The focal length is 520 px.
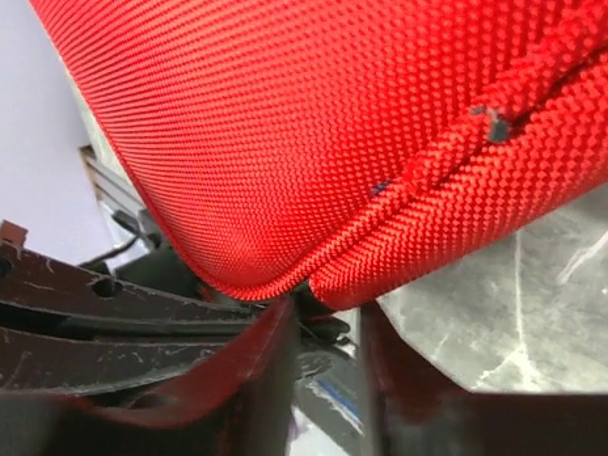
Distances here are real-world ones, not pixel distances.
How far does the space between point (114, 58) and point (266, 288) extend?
70 millimetres

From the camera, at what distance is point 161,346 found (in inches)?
6.53

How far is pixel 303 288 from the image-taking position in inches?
5.37

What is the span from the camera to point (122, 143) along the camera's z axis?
15.7cm

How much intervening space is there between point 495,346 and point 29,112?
0.624 m

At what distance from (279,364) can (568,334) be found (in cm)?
12.9

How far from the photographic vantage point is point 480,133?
3.02 inches

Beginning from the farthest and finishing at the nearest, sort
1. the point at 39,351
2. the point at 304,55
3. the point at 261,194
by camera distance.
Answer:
the point at 39,351 → the point at 261,194 → the point at 304,55

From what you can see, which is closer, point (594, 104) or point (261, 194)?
point (594, 104)

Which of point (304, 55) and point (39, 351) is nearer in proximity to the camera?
point (304, 55)

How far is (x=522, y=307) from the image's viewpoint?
190 millimetres

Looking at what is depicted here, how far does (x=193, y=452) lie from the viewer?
1.90 inches

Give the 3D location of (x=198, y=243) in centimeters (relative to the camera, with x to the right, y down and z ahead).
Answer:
(-3.1, 0.4, 15.4)

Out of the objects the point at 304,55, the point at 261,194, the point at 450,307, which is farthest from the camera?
the point at 450,307

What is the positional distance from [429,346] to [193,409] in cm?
20.5

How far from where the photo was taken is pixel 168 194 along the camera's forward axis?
0.151 meters

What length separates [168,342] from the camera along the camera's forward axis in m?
0.168

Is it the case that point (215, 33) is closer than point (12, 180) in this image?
Yes

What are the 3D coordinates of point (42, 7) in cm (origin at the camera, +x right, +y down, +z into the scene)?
(-7.3, -6.2, 15.2)

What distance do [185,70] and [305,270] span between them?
52 millimetres

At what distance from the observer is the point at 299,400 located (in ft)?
1.350

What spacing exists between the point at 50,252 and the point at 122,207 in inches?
5.93

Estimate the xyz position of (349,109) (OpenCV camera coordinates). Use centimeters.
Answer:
(0.8, -2.0, 8.8)
